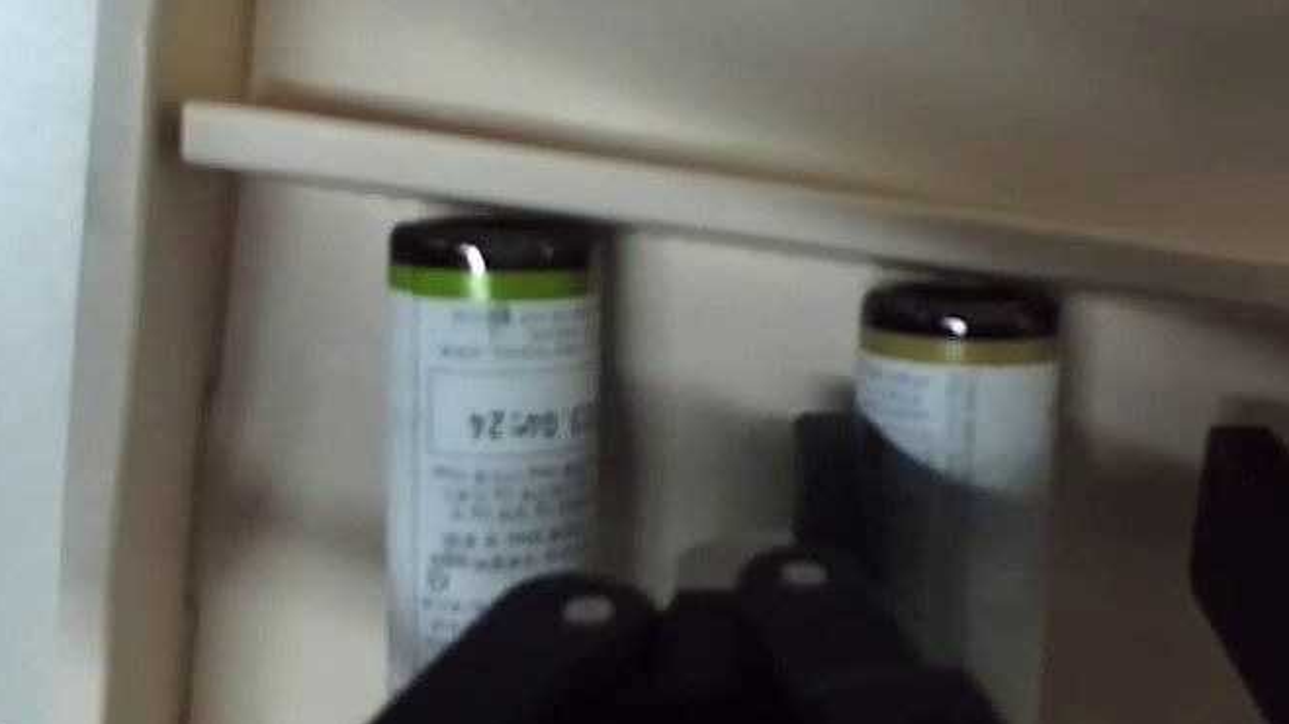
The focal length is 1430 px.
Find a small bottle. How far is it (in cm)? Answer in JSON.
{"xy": [489, 488], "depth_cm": 16.1}
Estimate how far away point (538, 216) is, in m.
0.17
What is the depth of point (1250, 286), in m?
0.17
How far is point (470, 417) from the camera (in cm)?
15.9
